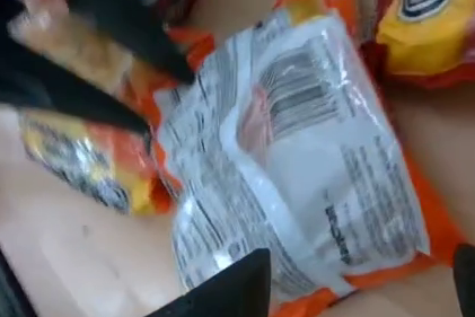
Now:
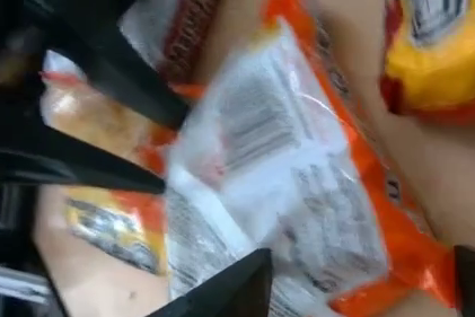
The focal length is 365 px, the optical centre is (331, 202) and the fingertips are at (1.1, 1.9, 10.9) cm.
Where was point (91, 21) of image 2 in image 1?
out of view
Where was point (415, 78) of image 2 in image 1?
[400, 48]
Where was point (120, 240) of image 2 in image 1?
[88, 174]
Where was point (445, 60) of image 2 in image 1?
[426, 37]
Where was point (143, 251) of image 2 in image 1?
[114, 188]
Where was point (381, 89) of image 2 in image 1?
[367, 52]
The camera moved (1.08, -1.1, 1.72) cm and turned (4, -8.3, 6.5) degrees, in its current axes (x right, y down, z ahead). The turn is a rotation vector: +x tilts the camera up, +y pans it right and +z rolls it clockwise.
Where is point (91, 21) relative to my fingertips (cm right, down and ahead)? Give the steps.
Match in image 1: out of view, so can't triangulate
Estimated depth ≈ 16.2 cm
Right of the camera ≈ -10.8 cm
Down from the camera ≈ -8.1 cm
Offset = (right, down, depth) - fingertips = (-10.8, -8.1, 16.2) - (1.1, 1.9, 10.9) = (-11.9, -10.0, 5.3) cm
Between the fingers? no
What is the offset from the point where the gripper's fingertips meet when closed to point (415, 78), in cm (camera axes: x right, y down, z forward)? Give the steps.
Match in image 1: (400, 48)
Lens distortion: small
Corrected for the turn = (400, 48) rotated by (-4, 8.3, -6.5) degrees = (437, 63)
Parallax in x = 437 - 415 = 22 px
Pixels from centre = 437 - 331 = 106 px
Depth = (focal length · move right - pixels from centre · move ahead) / parallax = (365 · 1.08 - 106 · 1.72) / 22 = (394.2 - 182.32) / 22 = 211.88 / 22 = 9.6 cm
Right of the camera = (x - centre x) · depth / focal length = (415 - 331) · 9.6 / 365 = 2.2 cm
Down from the camera = (y - centre y) · depth / focal length = (78 - 202) · 9.6 / 365 = -3.3 cm
Offset = (right, down, depth) - fingertips = (2.2, -3.3, 9.6) - (1.1, 1.9, 10.9) = (1.1, -5.2, -1.3) cm
Between the fingers? no
